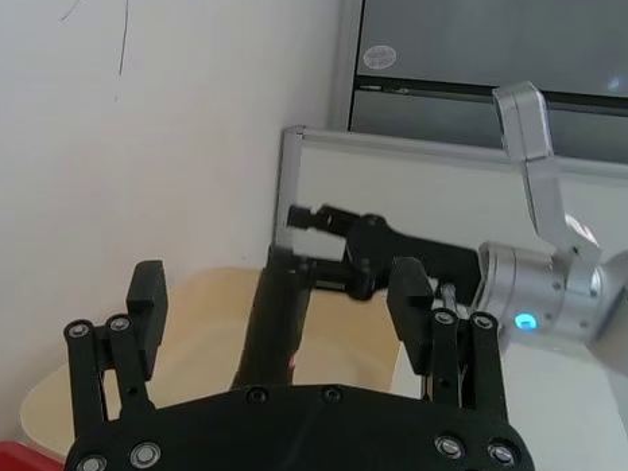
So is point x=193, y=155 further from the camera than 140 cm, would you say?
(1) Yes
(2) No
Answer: 2
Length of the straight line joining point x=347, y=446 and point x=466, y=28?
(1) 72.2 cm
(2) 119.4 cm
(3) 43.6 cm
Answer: 2
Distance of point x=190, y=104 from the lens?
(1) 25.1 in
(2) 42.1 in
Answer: 1
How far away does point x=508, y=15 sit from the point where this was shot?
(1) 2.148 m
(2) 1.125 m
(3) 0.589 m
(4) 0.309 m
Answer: 2
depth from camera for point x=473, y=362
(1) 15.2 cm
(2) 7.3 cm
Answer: 1
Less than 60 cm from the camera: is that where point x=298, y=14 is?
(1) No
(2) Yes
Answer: 1
